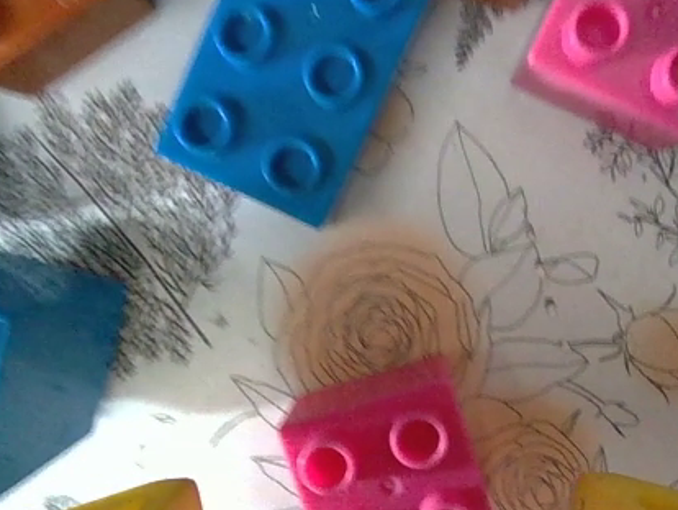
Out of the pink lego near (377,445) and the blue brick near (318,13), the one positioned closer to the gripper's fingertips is the pink lego.
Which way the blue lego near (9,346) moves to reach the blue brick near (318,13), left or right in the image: right.
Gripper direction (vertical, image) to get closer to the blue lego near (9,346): up.
